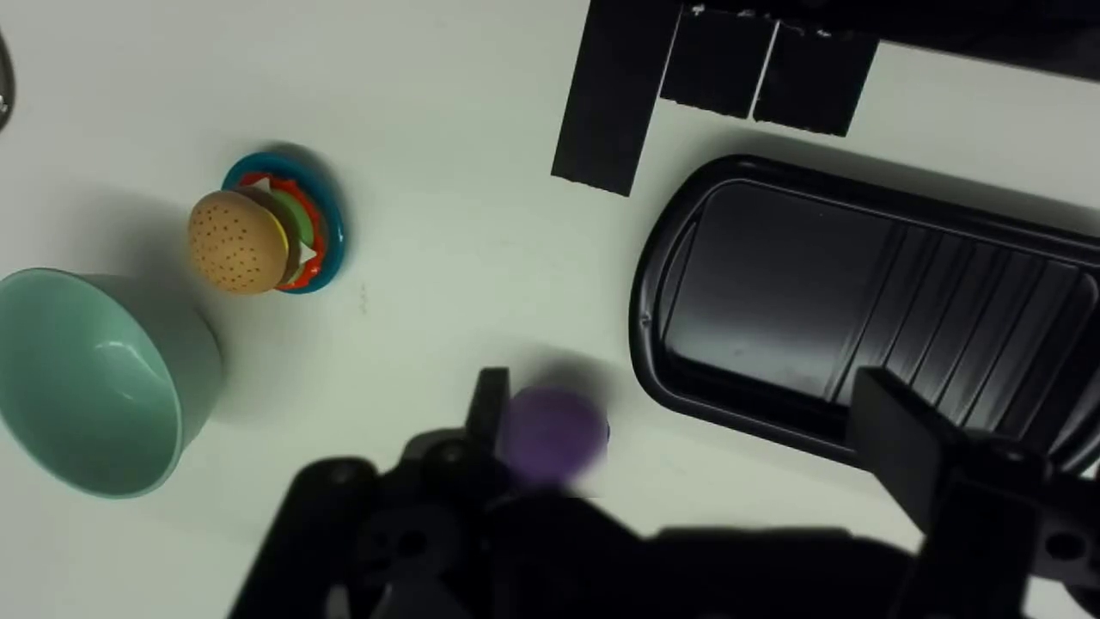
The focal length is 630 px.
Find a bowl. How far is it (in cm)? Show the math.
Position in the image: (108, 349)
Edge pixels: (110, 275), (110, 497)
Apparent size = 497 - 275 = 222 px
Physical size: about 16.0 cm
Depth = focal length * physical size / apparent size = 630 * 16.0 / 222 = 45.4 cm
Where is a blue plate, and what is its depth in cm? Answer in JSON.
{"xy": [272, 164], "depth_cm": 41.4}
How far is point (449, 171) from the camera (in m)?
0.401
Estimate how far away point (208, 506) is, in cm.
55.4
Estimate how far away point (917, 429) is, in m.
0.128
